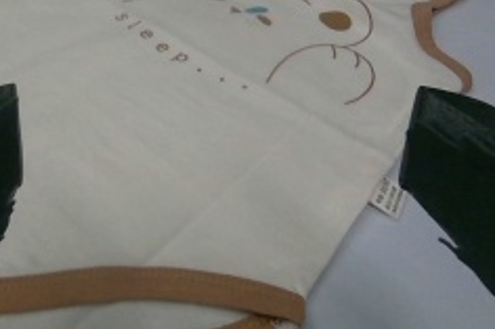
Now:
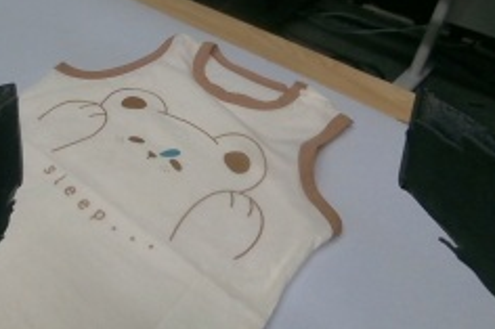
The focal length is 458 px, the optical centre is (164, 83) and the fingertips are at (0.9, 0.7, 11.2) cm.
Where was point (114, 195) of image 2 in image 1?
[197, 42]
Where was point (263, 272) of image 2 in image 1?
[382, 116]
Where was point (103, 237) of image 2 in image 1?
[188, 76]
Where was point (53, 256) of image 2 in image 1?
[132, 89]
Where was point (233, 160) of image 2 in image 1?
[331, 18]
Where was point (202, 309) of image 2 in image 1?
[314, 145]
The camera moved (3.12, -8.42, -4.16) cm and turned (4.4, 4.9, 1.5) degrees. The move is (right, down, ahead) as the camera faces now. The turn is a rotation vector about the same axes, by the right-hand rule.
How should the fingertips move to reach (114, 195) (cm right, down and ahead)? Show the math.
Match in image 1: (197, 42)
Lens distortion: small
With the camera's turn undone = (197, 42) rotated by (-4.4, -4.9, -1.5) degrees = (157, 77)
Disparity in y = 77 − 195 = -118 px
Pixels from centre = 77 − 83 = -6 px
Depth = (focal length × move down − pixels from centre × move ahead) / disparity = (458 × (-8.42) − (-6) × (-4.16)) / (-118) = (-3856.36 − 24.96) / (-118) = -3881.32 / (-118) = 32.9 cm
Right of the camera = (x − centre x) × depth / focal length = (114 − 164) × 32.9 / 458 = -3.6 cm
Down from the camera = (y − centre y) × depth / focal length = (195 − 83) × 32.9 / 458 = 8.0 cm
From the fingertips = (right, down, depth) − fingertips = (-3.6, 8.0, 32.9) − (0.9, 0.7, 11.2) = (-4.5, 7.3, 21.7) cm
Is that point where the fingertips would close? no
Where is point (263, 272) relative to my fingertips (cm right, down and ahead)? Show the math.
Match in image 1: (382, 116)
Lens distortion: small
With the camera's turn undone = (382, 116) rotated by (-4.4, -4.9, -1.5) degrees = (338, 145)
Disparity in y = 145 − 272 = -127 px
Pixels from centre = 145 − 83 = 62 px
Depth = (focal length × move down − pixels from centre × move ahead) / disparity = (458 × (-8.42) − 62 × (-4.16)) / (-127) = (-3856.36 − (-257.92)) / (-127) = -3598.44 / (-127) = 28.3 cm
Right of the camera = (x − centre x) × depth / focal length = (263 − 164) × 28.3 / 458 = 6.1 cm
Down from the camera = (y − centre y) × depth / focal length = (272 − 83) × 28.3 / 458 = 11.7 cm
From the fingertips = (right, down, depth) − fingertips = (6.1, 11.7, 28.3) − (0.9, 0.7, 11.2) = (5.2, 11.0, 17.1) cm
Is that point where the fingertips would close? no
